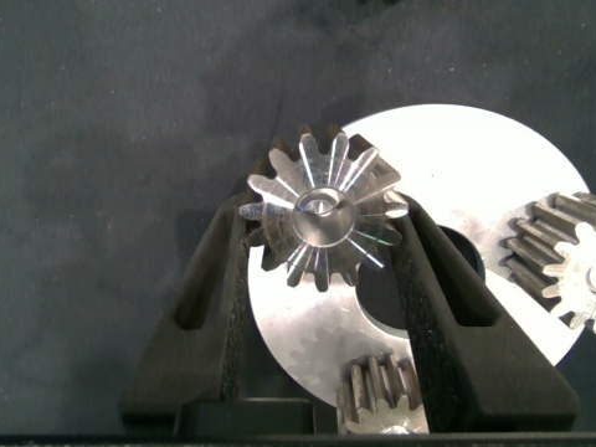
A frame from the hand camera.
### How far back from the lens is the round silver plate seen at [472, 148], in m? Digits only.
0.15

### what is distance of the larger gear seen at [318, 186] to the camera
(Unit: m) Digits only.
0.10

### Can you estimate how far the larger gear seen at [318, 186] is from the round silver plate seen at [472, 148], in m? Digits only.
0.07

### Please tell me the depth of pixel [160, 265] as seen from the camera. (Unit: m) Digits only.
0.17

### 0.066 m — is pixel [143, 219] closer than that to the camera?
no

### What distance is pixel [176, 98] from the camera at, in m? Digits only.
0.15

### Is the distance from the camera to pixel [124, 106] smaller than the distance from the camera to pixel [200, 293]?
no

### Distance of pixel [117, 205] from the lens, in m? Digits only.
0.16

